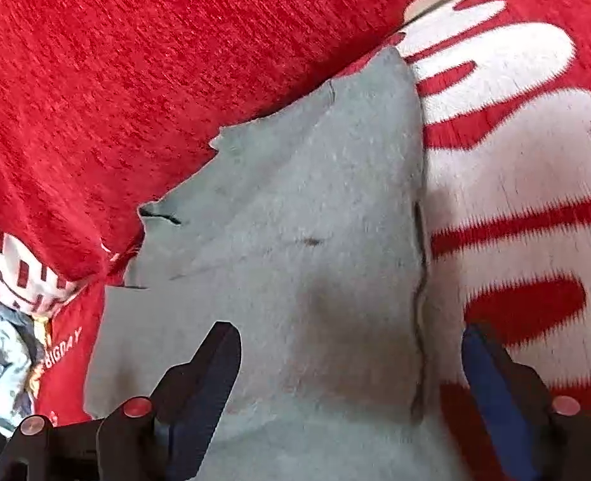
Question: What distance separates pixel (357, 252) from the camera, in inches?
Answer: 7.0

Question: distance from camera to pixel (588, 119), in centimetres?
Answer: 12.0

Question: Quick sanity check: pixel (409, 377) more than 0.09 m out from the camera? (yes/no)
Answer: Yes

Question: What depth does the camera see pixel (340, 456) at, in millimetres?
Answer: 142

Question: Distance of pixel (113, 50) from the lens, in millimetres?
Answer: 243

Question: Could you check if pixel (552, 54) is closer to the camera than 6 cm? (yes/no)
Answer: No

